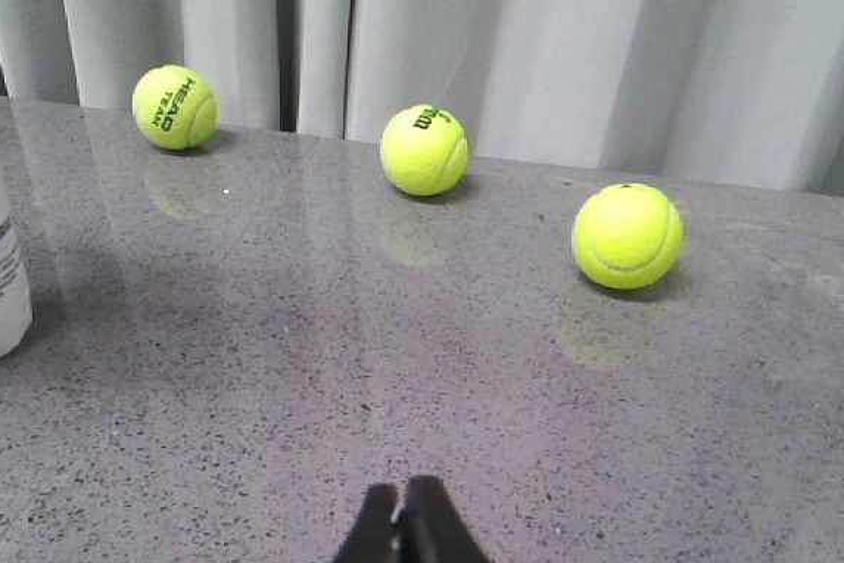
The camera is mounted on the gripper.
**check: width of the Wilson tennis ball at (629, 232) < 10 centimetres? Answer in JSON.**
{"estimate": true}

